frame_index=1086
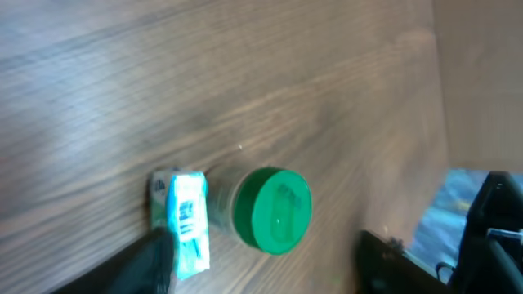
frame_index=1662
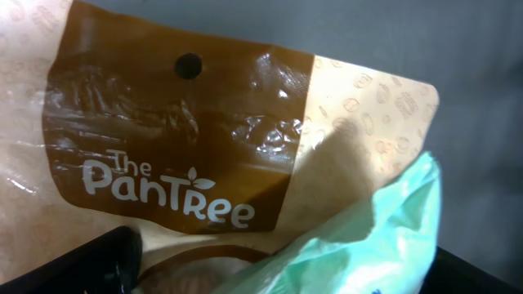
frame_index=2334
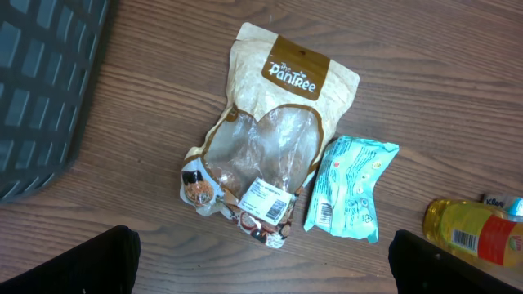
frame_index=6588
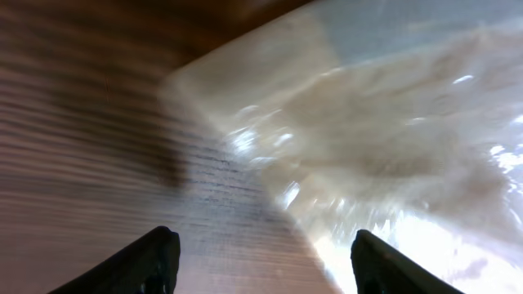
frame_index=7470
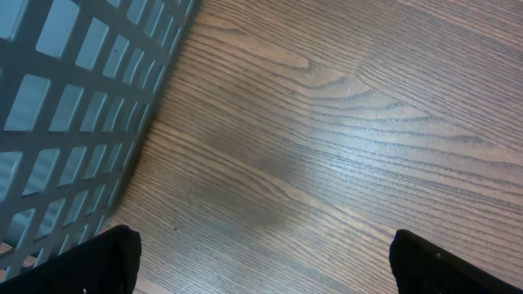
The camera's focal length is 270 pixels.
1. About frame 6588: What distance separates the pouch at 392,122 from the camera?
approximately 0.096 meters
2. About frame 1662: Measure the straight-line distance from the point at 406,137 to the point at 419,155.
approximately 0.008 meters
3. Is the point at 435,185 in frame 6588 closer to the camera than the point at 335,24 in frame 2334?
yes
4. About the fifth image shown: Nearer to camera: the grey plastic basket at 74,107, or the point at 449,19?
the grey plastic basket at 74,107
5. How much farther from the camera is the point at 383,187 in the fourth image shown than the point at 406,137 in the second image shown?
0.021 meters
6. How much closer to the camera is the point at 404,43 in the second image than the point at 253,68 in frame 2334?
0.199 meters
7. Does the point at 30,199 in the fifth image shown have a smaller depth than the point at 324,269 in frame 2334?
yes
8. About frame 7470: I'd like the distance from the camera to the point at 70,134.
approximately 0.149 meters
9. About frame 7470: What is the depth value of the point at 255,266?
approximately 0.279 meters
